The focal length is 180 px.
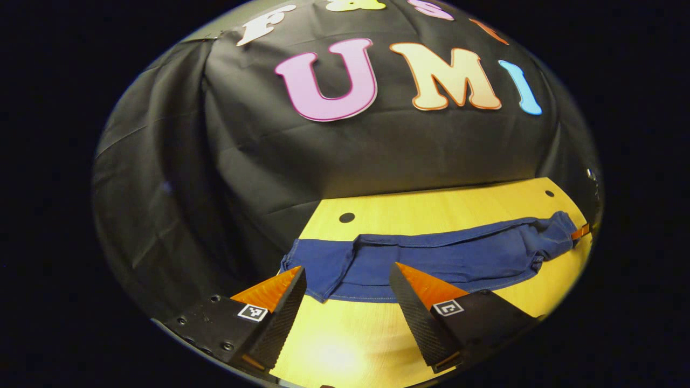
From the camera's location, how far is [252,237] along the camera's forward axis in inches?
28.63

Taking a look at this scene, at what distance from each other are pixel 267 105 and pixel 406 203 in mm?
568

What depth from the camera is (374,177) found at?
531 millimetres

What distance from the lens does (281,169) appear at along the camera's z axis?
22.94 inches

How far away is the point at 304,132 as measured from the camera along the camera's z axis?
480 mm

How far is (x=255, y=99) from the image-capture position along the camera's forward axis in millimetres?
423

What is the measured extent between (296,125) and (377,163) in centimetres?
27.9

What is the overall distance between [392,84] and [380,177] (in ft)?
1.042

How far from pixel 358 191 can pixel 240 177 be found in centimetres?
48.8

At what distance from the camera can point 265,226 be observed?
768 mm

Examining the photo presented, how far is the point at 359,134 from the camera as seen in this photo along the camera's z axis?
453 millimetres

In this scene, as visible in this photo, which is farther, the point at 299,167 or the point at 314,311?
the point at 299,167

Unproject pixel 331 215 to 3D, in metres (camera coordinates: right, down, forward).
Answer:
(-0.045, 0.071, 0.557)

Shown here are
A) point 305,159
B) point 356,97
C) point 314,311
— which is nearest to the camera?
point 314,311

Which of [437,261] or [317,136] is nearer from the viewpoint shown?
[437,261]

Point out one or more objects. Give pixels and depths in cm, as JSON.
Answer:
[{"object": "cuffs", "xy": [315, 267], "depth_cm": 37.1}]

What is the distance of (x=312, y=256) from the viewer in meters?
0.406

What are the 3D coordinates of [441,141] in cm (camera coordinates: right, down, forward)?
(27.1, -17.6, 40.6)
